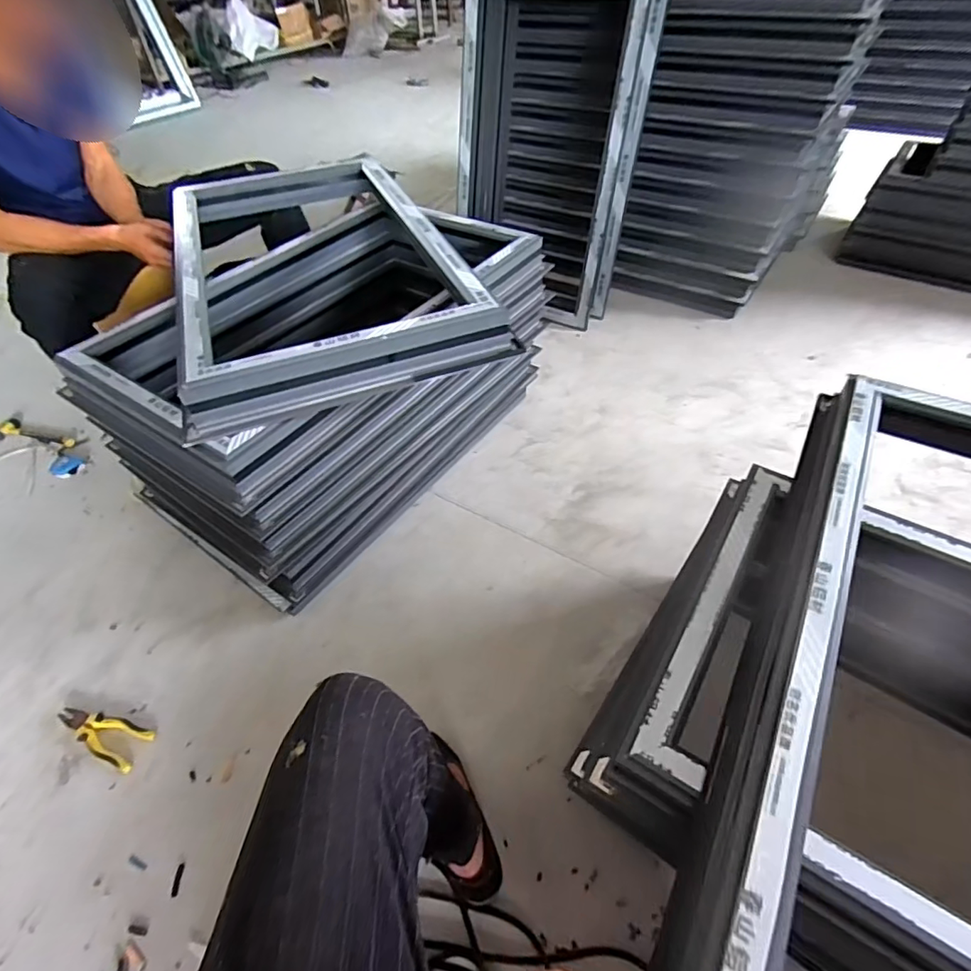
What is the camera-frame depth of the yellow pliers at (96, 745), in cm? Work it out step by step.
Edges: (58, 715), (132, 762)
Real span parallel to the image plane ≈ 15.8 cm
Span in the image = √((132 − 58)² + (762 − 715)²) = 88 px
Focal length ≈ 530 px
Distance = focal length × real span ÷ span in the image = 530 × 15.8 ÷ 88 = 95.2 cm
